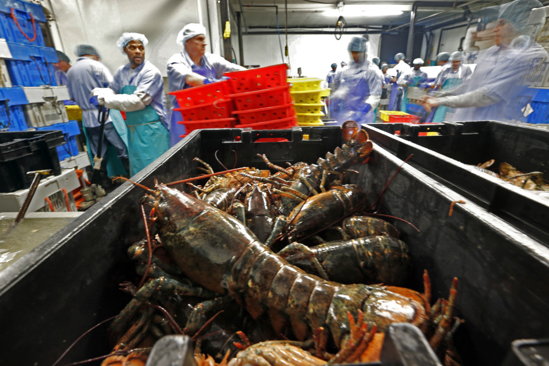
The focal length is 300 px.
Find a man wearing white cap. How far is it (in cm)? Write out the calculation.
Position in the image: (139, 102)
Edges: (127, 33), (149, 164)
Apparent size = sqrt((149 - 127)**2 + (164 - 33)**2) = 133 px
Real size ~ 135.9 cm
Depth = focal length * real size / apparent size = 300 * 135.9 / 133 = 306.5 cm
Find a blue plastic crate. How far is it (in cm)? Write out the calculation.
Position in the image: (31, 65)
Edges: (6, 59), (54, 73)
Apparent size = sqrt((54 - 6)**2 + (73 - 59)**2) = 50 px
Real size ~ 51.6 cm
Depth = focal length * real size / apparent size = 300 * 51.6 / 50 = 309.6 cm
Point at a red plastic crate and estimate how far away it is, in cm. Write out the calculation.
Position in the image: (262, 98)
Edges: (227, 97), (289, 94)
Apparent size = sqrt((289 - 227)**2 + (97 - 94)**2) = 62 px
Real size ~ 44.7 cm
Depth = focal length * real size / apparent size = 300 * 44.7 / 62 = 216.3 cm
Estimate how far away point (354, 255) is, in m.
1.366
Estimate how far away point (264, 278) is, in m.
1.266
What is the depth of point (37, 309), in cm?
95.3
